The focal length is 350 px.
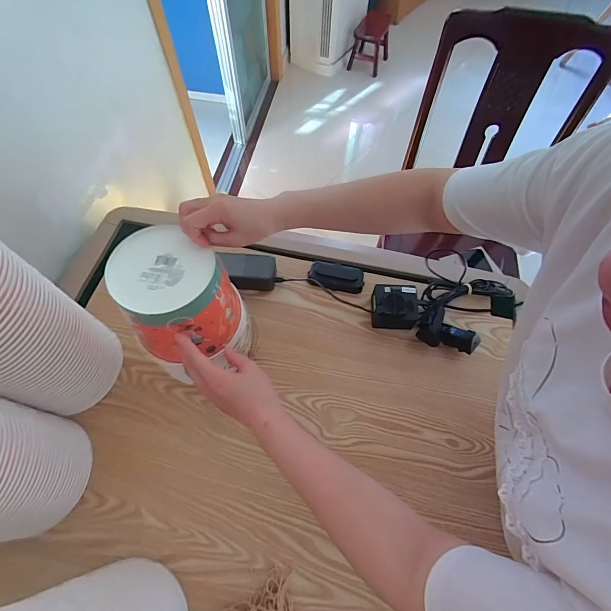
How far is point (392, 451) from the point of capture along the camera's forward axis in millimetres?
562

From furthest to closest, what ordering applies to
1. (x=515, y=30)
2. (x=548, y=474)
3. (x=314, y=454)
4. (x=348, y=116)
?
(x=348, y=116) → (x=515, y=30) → (x=314, y=454) → (x=548, y=474)

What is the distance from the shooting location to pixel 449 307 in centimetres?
67.3

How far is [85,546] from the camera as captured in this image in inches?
19.21

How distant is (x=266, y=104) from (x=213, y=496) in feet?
7.221

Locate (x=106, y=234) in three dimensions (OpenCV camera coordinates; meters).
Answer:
(-0.439, -0.157, 0.777)

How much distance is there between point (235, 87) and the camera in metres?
1.831

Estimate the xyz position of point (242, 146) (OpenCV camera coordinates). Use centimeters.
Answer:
(-35.4, -88.7, 196.4)

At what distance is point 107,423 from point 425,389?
529 mm

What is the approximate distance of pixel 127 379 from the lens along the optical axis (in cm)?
59.6

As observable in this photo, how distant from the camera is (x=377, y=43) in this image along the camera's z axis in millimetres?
2298

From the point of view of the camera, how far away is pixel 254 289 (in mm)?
681

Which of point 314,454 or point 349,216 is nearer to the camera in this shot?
point 314,454

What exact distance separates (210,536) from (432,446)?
0.361m

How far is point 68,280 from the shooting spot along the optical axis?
0.761m

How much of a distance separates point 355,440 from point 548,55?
1.009 m

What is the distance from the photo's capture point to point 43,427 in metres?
0.463

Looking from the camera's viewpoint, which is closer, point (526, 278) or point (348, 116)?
point (526, 278)

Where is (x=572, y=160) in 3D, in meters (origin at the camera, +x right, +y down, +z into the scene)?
(0.218, -0.119, 0.288)

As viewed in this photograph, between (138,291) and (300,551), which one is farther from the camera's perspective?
(300,551)

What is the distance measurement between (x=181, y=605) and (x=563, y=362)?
52.3cm

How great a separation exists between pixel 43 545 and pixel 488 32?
1298mm

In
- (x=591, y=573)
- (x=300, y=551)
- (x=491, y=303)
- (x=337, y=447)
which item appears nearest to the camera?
(x=591, y=573)
